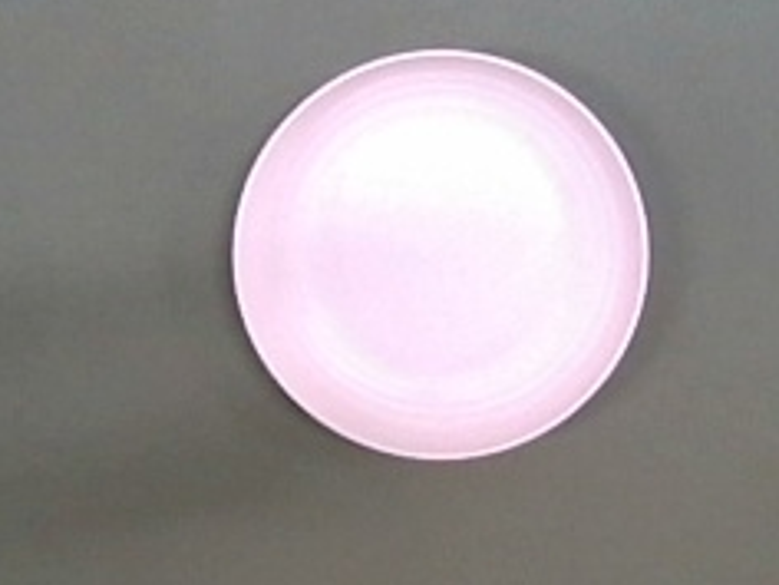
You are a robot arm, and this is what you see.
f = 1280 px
To fit around the pink plate, the fingers should spread 0.196 m.
The distance from the camera to the pink plate is 0.619 m.
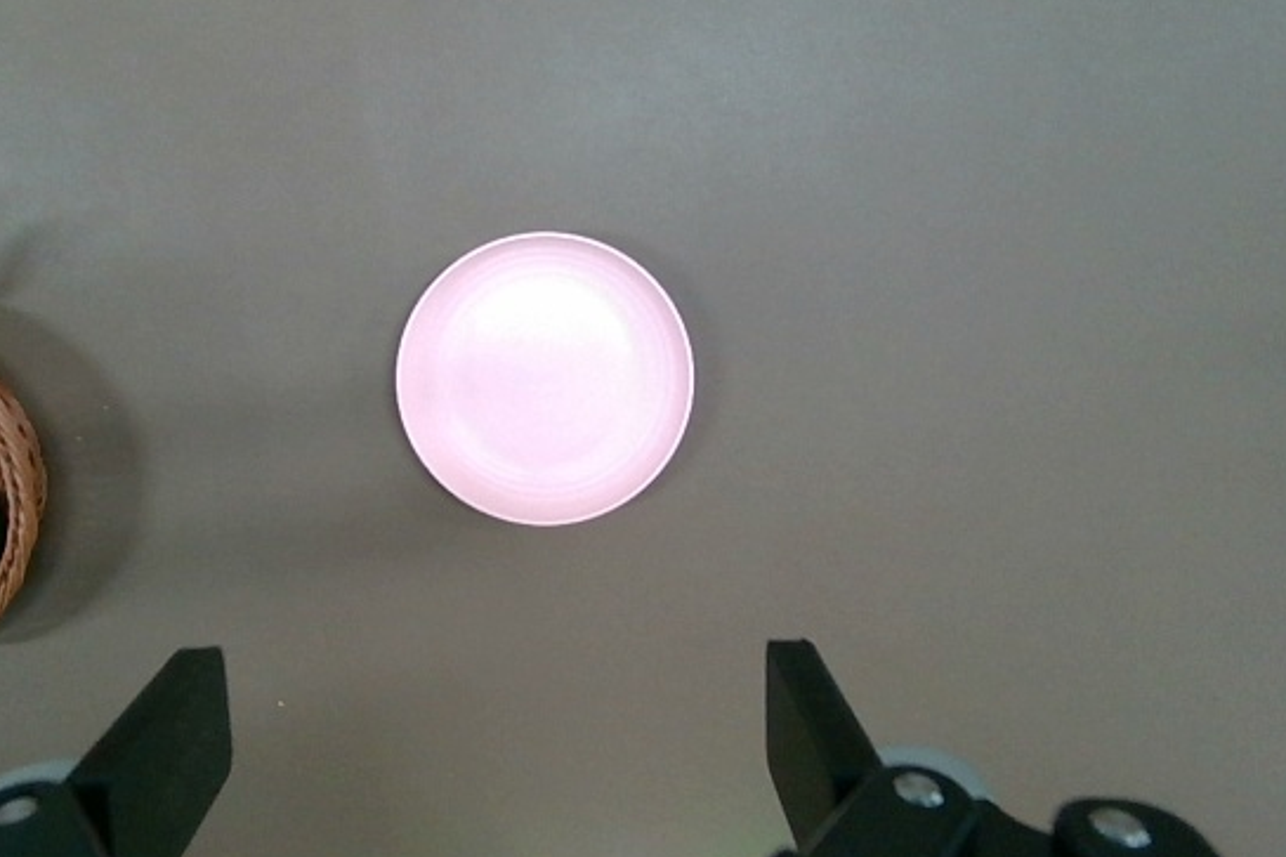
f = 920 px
The distance from the camera to the pink plate is 0.620 m.
